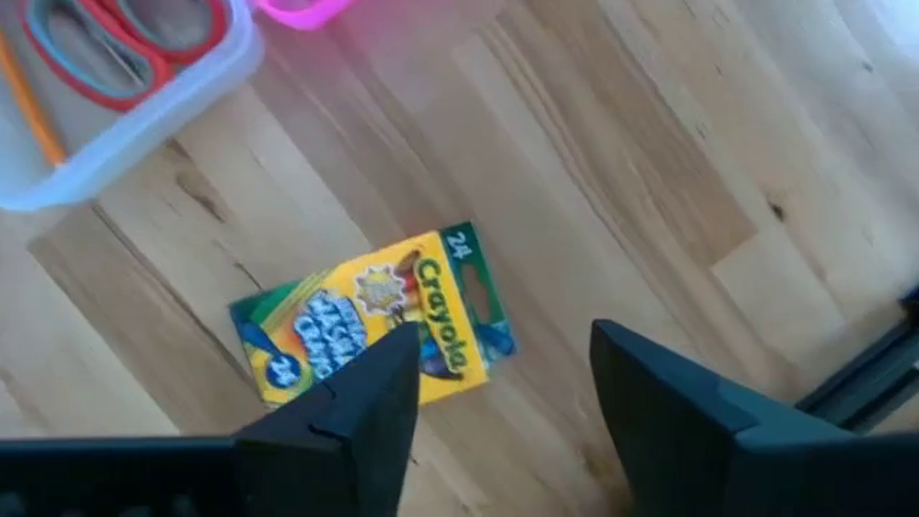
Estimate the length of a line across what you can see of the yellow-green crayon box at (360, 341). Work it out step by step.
Actual size ≈ 11.7 cm
Endpoints: (256, 379), (495, 293)
Apparent size = sqrt((495 - 256)^2 + (379 - 293)^2) = 254 px
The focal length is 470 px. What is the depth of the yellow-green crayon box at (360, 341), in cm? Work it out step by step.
Distance = focal length * actual size / apparent size = 470 * 11.7 / 254 = 21.6 cm
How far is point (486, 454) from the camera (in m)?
0.244
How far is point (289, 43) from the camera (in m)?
0.227
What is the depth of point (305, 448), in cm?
4.8
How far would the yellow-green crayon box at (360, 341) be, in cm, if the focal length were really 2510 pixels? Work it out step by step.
Distance = focal length * actual size / apparent size = 2510 * 11.7 / 254 = 115.6 cm
